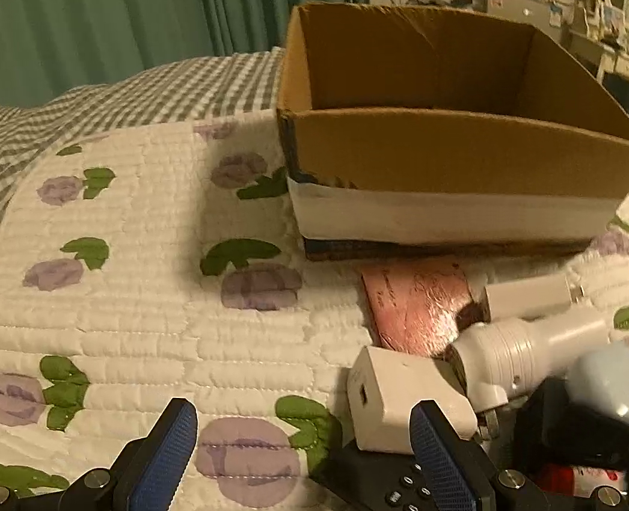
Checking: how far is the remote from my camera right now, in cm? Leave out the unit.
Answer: 12.2
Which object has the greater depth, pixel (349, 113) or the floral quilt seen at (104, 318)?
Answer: floral quilt seen at (104, 318)
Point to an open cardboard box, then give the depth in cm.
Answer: (465, 150), 15.4 centimetres
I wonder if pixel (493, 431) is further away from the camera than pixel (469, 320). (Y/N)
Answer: N.
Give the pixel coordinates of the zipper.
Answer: Not in view.
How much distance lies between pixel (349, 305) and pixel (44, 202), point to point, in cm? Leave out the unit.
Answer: 26.2
